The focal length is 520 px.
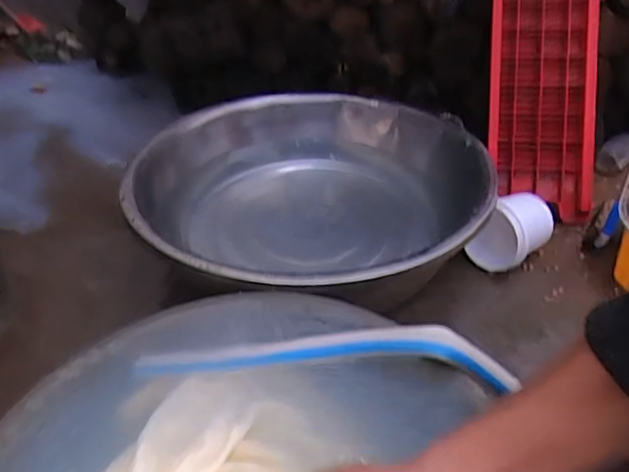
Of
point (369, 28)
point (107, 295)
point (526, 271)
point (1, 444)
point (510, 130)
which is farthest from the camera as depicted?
point (369, 28)

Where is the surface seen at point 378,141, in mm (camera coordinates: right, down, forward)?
(142, -214, 1159)

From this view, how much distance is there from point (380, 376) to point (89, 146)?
1.076 m

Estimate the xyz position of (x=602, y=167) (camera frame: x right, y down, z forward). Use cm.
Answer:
(62.3, -15.1, 112.9)

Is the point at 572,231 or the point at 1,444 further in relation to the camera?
the point at 572,231

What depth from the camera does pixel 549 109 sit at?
40.15 inches

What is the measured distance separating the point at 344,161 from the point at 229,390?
0.657m

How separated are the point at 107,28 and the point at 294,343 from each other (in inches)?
53.29

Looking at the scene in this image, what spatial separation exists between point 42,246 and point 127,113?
55.7cm

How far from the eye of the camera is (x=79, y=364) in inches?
22.43

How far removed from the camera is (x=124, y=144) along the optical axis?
135.0 centimetres

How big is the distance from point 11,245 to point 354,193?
0.699 metres

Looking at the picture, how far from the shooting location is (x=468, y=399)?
0.572 meters

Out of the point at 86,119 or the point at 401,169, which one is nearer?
the point at 401,169

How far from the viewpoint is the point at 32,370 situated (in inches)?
34.35

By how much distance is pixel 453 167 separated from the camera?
100.2 centimetres

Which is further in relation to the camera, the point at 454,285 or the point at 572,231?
the point at 572,231

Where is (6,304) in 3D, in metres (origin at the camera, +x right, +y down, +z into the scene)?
(-0.522, 0.114, 0.897)

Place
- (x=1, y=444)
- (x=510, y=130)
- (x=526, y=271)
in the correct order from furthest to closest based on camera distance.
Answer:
(x=510, y=130) → (x=526, y=271) → (x=1, y=444)

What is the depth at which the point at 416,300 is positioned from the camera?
0.916 m

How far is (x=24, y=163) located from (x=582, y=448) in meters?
1.255

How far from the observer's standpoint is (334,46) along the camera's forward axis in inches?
47.11

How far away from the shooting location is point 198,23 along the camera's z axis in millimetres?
1105
